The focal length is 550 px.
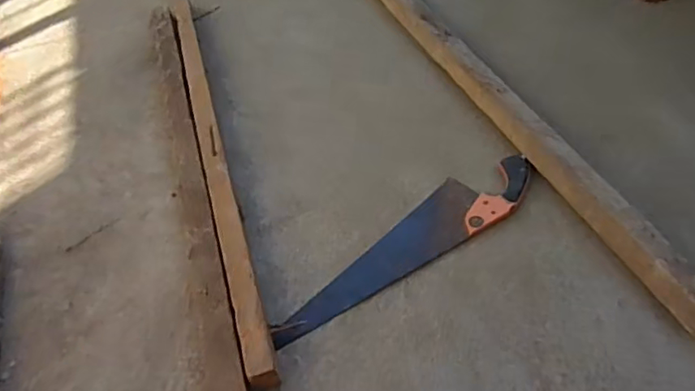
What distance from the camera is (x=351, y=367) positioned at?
69.8cm

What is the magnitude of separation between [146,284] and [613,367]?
0.633 metres

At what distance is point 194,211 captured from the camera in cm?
87.1

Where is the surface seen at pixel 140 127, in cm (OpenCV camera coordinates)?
(-38.6, -12.8, 107.3)

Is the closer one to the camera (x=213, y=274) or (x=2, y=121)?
(x=213, y=274)

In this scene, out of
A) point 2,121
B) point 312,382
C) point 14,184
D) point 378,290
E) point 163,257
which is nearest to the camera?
point 312,382

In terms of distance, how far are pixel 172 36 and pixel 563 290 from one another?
3.093 feet

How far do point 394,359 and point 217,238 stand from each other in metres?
0.305

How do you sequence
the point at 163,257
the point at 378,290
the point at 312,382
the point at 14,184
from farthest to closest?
the point at 14,184
the point at 163,257
the point at 378,290
the point at 312,382

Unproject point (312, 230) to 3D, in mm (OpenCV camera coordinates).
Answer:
(-52, 53, 851)

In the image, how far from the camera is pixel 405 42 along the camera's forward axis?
1169 mm

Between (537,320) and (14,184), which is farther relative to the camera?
(14,184)

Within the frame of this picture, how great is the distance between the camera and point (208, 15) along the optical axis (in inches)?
49.64

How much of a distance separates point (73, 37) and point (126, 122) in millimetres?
446

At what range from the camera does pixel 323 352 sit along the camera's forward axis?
714 millimetres

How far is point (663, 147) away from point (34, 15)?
1.480m

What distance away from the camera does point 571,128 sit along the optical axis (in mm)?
940

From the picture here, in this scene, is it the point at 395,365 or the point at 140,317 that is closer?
the point at 395,365

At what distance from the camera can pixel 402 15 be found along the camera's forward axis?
45.96 inches

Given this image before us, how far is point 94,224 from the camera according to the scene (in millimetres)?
925

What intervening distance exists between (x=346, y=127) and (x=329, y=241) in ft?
0.953

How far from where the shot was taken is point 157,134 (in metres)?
1.042

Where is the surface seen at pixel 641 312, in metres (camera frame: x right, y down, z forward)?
(0.381, 0.152, 0.690)
